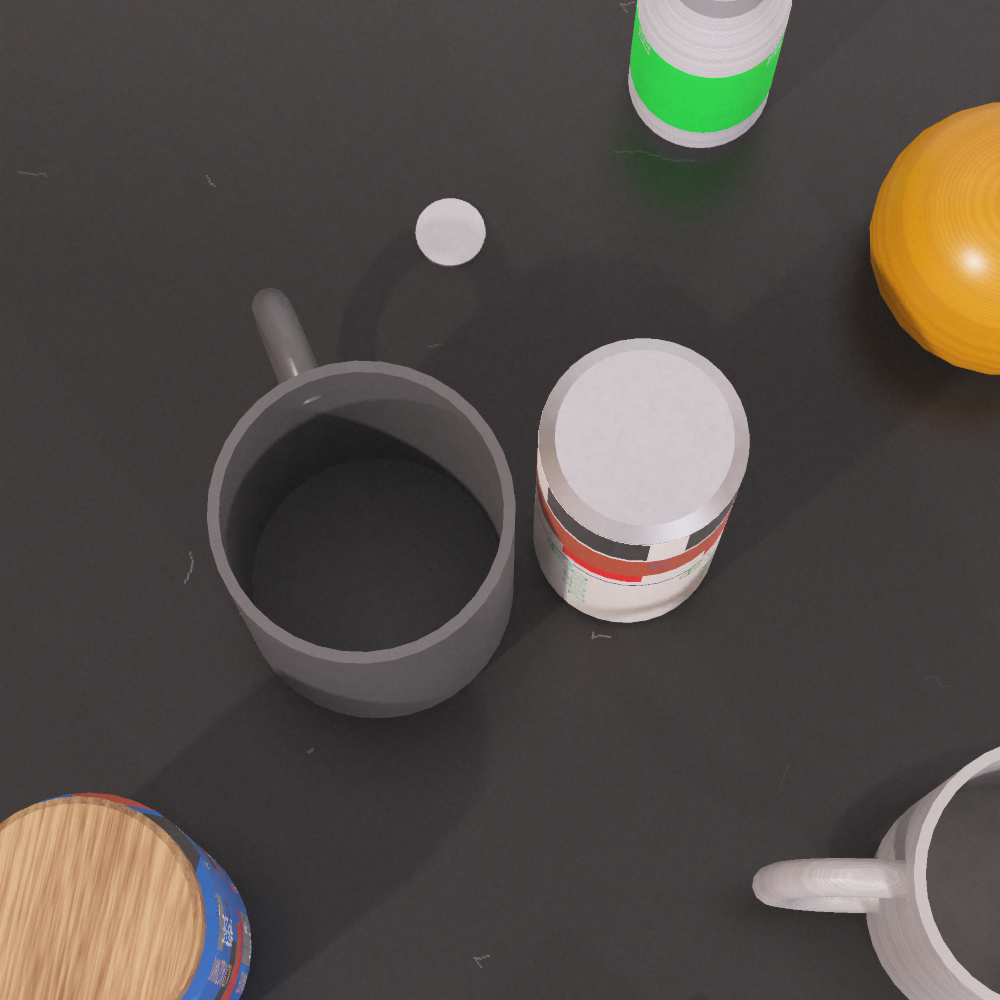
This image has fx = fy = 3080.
Tell me the distance from the camera to the spot at (247,456).
~32.1 inches

Would you say the coin at (450,232) sits under 20 inches away from the camera? (yes/no)
No

i need the depth for the mug at (363,528)
~35.4 inches

What is the distance between the camera and the can at (636,477)?
~30.2 inches

How far is the spot at (916,983) from me, looking through this camera?
~33.0 inches

Could you tell me how far apart the spot at (53,186) and the mug at (363,528) really are?
~5.5 inches

How far does the camera sit from the spot at (390,485)?
~35.5 inches

How much is the distance from the coin at (450,232) to the can at (636,477)?
~6.8 inches

